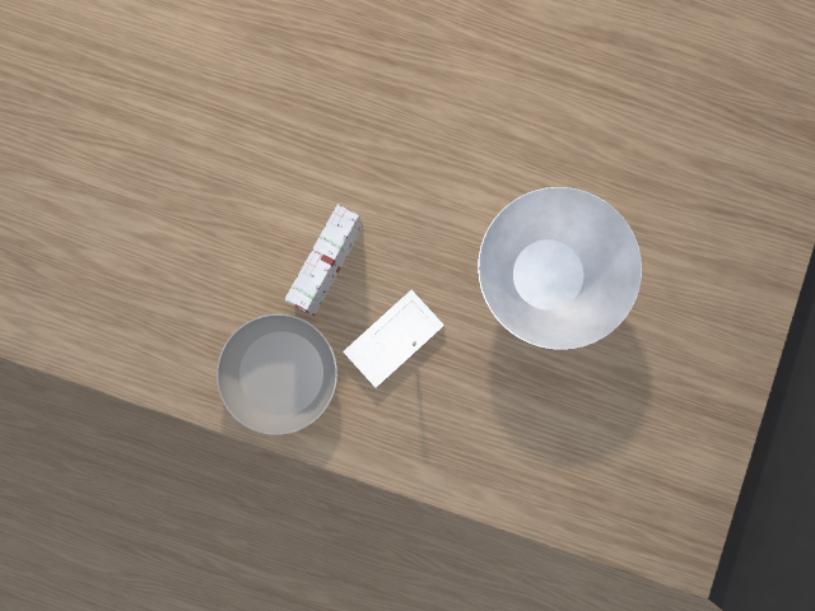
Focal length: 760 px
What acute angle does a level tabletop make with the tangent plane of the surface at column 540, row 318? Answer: Around 51 deg
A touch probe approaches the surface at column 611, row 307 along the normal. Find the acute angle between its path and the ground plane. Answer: Around 32 deg
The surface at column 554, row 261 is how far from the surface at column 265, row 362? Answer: Around 390 millimeters
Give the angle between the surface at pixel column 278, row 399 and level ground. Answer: Around 0 deg
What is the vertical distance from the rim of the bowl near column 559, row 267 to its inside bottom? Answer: Around 75 millimeters
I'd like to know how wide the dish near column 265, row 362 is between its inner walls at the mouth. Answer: Around 144 millimeters
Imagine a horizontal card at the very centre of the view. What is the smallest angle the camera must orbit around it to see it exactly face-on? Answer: Around 4 deg
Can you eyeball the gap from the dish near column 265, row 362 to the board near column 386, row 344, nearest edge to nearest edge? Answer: Around 15 millimeters
